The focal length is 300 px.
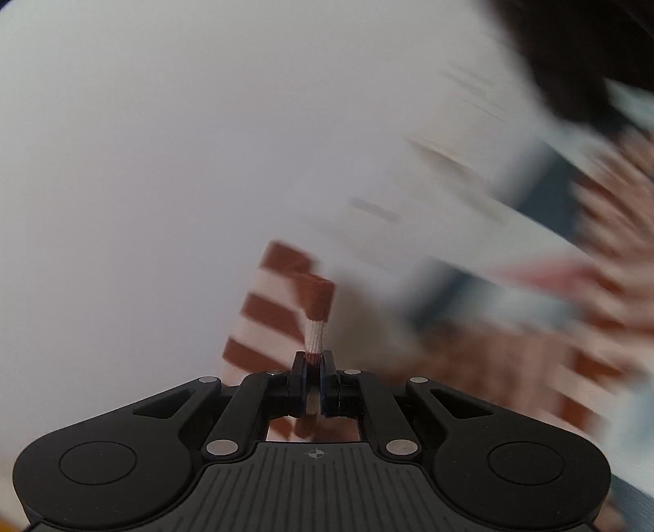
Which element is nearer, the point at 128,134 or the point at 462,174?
the point at 128,134

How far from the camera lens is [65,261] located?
0.229 metres

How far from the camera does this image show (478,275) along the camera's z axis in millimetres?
243

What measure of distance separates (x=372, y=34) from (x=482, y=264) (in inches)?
8.52

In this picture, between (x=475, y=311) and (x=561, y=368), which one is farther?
(x=475, y=311)

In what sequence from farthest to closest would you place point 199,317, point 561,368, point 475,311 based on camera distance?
1. point 199,317
2. point 475,311
3. point 561,368

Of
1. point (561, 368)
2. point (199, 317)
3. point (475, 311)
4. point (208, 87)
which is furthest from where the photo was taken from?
point (199, 317)

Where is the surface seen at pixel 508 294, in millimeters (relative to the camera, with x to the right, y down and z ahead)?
(156, 10, 211)

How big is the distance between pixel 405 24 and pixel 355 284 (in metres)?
0.247

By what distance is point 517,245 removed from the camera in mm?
221

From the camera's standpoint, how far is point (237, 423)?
65 millimetres

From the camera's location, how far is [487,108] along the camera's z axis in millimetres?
225

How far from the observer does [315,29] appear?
0.177m

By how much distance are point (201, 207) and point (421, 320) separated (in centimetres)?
21.8

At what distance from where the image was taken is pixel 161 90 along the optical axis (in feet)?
0.591

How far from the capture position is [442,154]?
0.798 ft

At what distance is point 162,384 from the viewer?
0.329 meters

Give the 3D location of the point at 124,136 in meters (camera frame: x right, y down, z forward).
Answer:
(-0.147, -0.114, 0.191)

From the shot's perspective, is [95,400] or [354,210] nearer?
[354,210]

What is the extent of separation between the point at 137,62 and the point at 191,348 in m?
0.279

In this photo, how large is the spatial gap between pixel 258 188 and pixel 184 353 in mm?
193

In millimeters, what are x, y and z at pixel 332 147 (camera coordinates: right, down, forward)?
(17, -106, 229)

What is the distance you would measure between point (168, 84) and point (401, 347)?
300 mm
